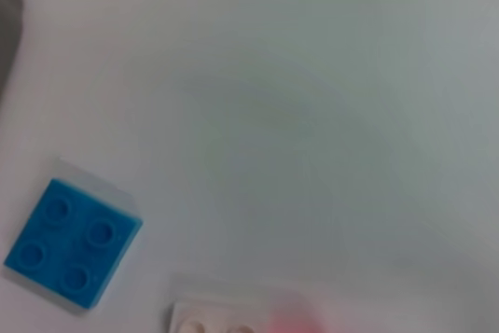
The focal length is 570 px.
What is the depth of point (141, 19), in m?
0.202
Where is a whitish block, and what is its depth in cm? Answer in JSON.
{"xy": [218, 332], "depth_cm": 18.2}
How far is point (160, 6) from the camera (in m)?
0.203
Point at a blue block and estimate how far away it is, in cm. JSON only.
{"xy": [73, 242], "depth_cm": 18.2}
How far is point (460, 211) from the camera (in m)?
0.201
